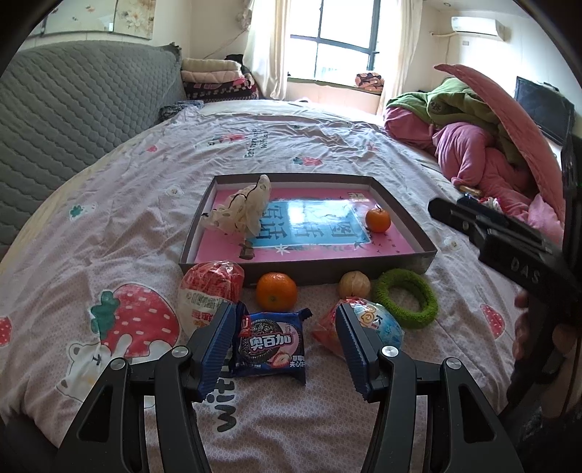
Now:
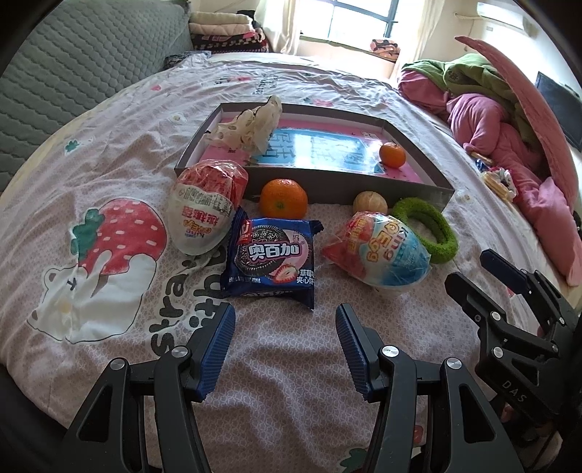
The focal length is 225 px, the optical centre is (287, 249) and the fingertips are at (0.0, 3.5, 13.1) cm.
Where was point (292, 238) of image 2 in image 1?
[285, 329]
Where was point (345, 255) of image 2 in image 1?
[330, 339]
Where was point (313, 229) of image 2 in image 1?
[303, 316]
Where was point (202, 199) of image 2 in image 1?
[207, 303]
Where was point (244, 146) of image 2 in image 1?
[238, 231]
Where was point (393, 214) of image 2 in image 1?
[374, 293]
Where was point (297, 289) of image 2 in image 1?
[291, 371]
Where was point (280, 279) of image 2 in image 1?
[277, 364]
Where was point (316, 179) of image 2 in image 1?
[304, 267]
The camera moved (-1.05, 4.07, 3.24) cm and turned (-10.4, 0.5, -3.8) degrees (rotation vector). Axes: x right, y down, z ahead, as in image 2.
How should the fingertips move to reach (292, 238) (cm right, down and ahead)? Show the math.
Same point in image 1: (285, 329)
Lens distortion: too large to triangulate
Estimated depth ≈ 15.7 cm
Right of the camera = (x - centre x) · depth / focal length = (292 - 287) · 15.7 / 225 = 0.3 cm
Down from the camera = (y - centre y) · depth / focal length = (238 - 249) · 15.7 / 225 = -0.8 cm
Offset = (right, down, depth) - fingertips = (0.3, -0.8, 15.7) - (0.0, 3.5, 13.1) = (0.3, -4.3, 2.6) cm
Between the fingers? no
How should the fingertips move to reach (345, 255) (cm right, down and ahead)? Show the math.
Same point in image 1: (330, 339)
Lens distortion: too large to triangulate
Estimated depth ≈ 15.3 cm
Right of the camera = (x - centre x) · depth / focal length = (345 - 287) · 15.3 / 225 = 3.9 cm
Down from the camera = (y - centre y) · depth / focal length = (255 - 249) · 15.3 / 225 = 0.4 cm
Offset = (right, down, depth) - fingertips = (3.9, 0.4, 15.3) - (0.0, 3.5, 13.1) = (3.9, -3.1, 2.2) cm
Between the fingers? no
